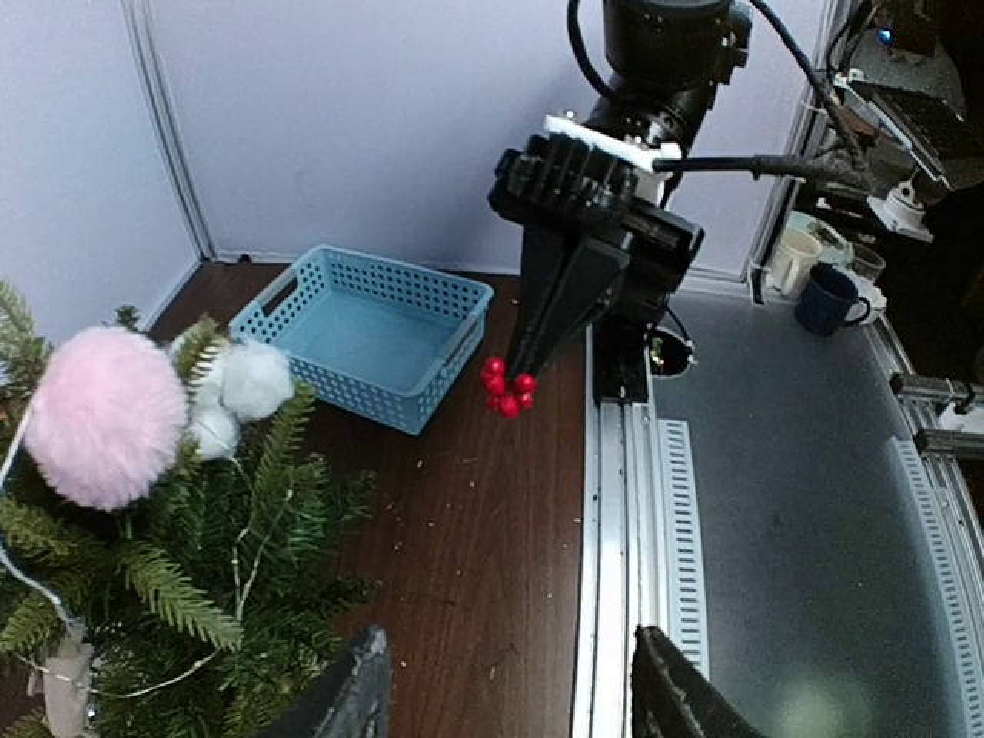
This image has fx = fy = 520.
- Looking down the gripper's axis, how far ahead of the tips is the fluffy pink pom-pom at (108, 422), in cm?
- 3.9 centimeters
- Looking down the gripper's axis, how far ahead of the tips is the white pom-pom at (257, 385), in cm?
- 14.2 centimeters
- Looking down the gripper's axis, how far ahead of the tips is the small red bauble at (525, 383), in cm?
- 14.2 centimeters
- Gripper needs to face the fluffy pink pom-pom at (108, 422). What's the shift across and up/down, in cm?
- left 11.6 centimeters, then up 2.8 centimeters
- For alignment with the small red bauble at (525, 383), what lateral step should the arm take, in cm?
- right 0.6 centimeters
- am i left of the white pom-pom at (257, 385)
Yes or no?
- no
